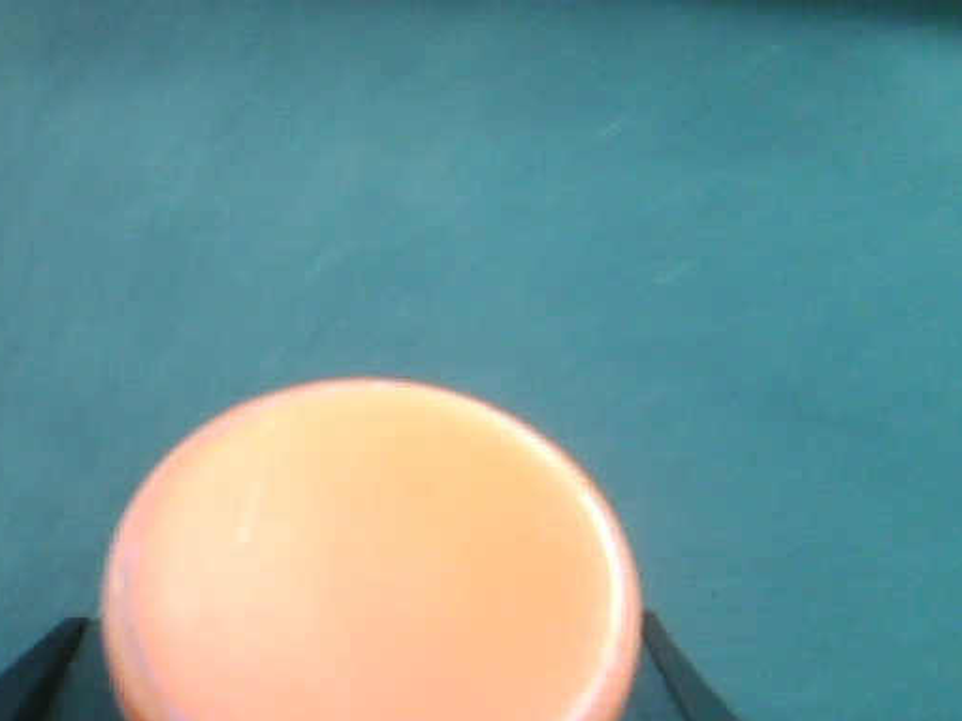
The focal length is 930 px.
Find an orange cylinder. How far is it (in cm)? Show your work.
Position in the image: (371, 610)
Edge pixels: (106, 640), (639, 640)
Apparent span = 639 - 106 = 533 px
Physical span ≈ 4.4 cm
Depth = focal length * physical span / apparent span = 930 * 4.4 / 533 = 7.7 cm
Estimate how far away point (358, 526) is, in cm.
8.6
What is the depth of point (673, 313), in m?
0.396
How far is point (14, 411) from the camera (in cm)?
34.6
